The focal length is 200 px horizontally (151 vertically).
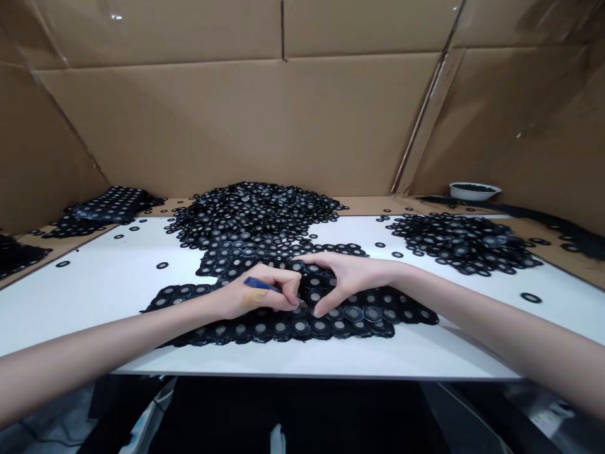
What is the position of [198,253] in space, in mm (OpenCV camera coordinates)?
(-202, 69, 363)

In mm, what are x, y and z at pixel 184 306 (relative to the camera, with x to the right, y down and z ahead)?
(-123, 110, 194)

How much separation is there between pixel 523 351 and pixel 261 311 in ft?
0.813

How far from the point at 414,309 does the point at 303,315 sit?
137 millimetres

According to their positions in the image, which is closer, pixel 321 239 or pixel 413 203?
pixel 321 239

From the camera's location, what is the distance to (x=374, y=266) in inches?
8.96

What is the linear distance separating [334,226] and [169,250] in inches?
14.39

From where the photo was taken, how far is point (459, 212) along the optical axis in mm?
560

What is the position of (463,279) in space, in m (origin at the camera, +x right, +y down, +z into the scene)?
(0.243, 0.106, 0.328)

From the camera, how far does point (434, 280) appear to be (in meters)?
0.212

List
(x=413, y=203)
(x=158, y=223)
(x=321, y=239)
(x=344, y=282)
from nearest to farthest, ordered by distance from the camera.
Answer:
1. (x=344, y=282)
2. (x=321, y=239)
3. (x=158, y=223)
4. (x=413, y=203)

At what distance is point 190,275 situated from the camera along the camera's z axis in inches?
12.04

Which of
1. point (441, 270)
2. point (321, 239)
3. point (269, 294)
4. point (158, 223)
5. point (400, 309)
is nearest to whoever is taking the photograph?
point (269, 294)

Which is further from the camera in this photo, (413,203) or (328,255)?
(413,203)

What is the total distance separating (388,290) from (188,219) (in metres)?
0.450

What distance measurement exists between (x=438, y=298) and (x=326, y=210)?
36.8cm

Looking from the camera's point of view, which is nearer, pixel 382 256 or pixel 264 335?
pixel 264 335

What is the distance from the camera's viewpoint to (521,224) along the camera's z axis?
0.490 meters

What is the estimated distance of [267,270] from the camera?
21.5 cm

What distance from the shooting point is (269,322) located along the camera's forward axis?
0.230 meters

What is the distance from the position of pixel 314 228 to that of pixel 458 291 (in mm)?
297

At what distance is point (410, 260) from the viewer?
37.1 cm

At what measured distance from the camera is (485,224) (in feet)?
1.308
